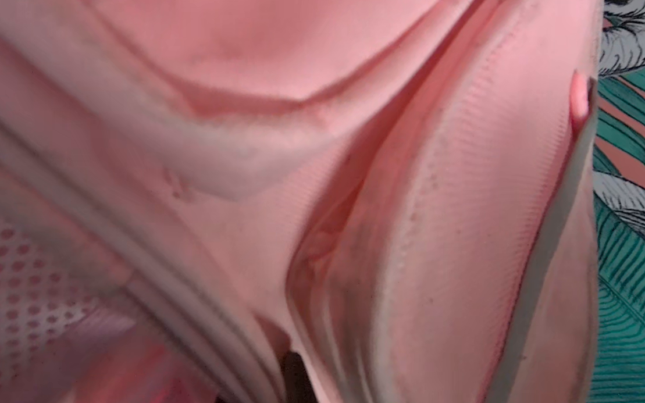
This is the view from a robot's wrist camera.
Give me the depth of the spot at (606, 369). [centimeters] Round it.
I'd estimate 70 centimeters.

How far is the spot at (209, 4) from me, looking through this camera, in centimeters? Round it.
Depth: 5 centimeters.

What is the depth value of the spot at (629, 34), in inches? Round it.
I'd estimate 26 inches.

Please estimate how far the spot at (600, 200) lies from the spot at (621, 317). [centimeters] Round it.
I get 16 centimeters.

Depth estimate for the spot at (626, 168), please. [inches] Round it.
Roughly 26 inches.

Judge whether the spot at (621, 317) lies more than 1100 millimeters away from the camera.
No.

